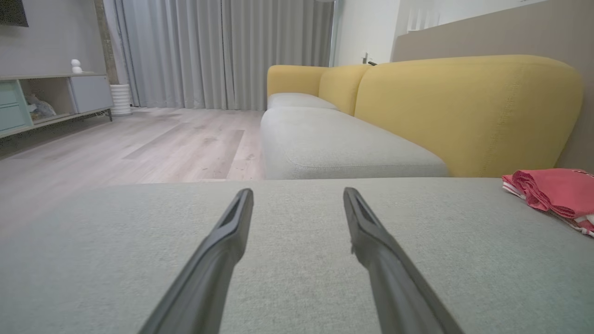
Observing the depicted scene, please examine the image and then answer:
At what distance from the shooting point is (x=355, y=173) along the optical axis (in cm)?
64.4

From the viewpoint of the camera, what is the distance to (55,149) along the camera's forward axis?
1.56 m

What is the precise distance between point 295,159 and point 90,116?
303.9 cm

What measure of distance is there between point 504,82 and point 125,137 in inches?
94.81

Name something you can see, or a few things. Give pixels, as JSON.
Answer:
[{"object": "garment", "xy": [554, 195]}]

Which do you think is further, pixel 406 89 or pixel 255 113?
pixel 255 113

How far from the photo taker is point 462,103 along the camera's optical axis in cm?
72.5

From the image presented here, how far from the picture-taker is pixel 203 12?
2968 millimetres

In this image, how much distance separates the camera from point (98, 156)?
1.49 metres

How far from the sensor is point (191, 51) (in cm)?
313.0

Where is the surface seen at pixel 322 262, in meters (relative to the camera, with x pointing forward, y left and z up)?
(0.239, -0.027, -0.091)

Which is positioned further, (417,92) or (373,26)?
(373,26)

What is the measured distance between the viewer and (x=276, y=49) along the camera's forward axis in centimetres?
325.8

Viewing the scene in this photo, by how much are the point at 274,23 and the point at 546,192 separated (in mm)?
3586

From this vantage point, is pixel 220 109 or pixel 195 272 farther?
pixel 220 109

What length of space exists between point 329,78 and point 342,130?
160.0 centimetres

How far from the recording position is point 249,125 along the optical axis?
251.2cm

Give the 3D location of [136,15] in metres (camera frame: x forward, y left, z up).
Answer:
(2.875, 2.124, 2.143)
